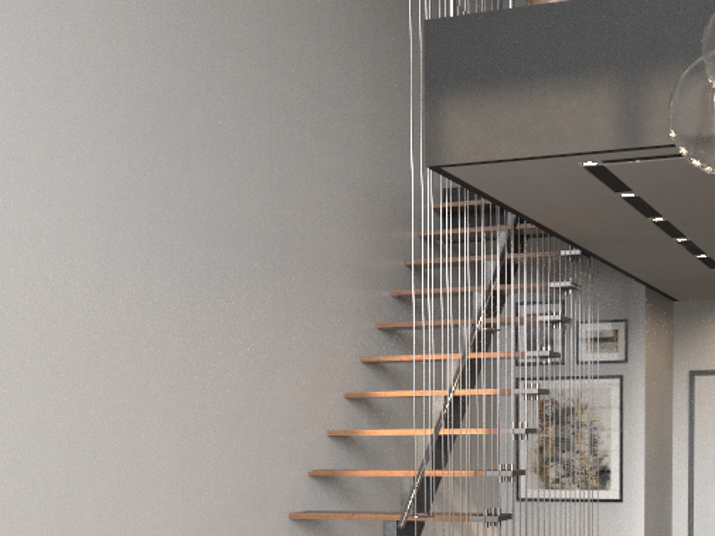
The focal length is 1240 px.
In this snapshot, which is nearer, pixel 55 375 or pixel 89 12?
pixel 55 375

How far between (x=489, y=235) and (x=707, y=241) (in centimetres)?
162

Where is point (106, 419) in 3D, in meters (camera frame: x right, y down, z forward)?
(-1.04, 0.63, 5.20)

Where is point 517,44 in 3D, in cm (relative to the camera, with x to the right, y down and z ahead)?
(66, -89, 532)

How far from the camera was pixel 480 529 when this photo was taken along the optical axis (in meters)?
9.38

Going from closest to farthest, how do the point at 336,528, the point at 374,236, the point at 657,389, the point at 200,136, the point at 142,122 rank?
the point at 142,122
the point at 200,136
the point at 336,528
the point at 374,236
the point at 657,389

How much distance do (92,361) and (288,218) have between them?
1.92 meters

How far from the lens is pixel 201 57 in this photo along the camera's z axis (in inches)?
243

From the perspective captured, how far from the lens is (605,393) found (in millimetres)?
9582

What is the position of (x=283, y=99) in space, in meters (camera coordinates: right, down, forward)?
(-0.38, -0.85, 6.89)

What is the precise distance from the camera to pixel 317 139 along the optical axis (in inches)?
284

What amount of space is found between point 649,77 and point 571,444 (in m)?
5.06

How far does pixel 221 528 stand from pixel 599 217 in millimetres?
2539

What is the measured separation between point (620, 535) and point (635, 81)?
5.21m

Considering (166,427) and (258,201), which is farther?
(258,201)

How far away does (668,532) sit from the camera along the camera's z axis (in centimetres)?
1027

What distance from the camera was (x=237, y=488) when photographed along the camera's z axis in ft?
20.0

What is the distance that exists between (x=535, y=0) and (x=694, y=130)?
3.39m

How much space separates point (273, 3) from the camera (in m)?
6.87

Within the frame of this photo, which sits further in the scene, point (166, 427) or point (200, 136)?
point (200, 136)

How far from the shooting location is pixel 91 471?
5074 millimetres

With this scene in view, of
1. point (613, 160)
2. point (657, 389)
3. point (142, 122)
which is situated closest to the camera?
point (613, 160)

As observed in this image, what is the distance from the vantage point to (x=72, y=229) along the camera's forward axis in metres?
5.14
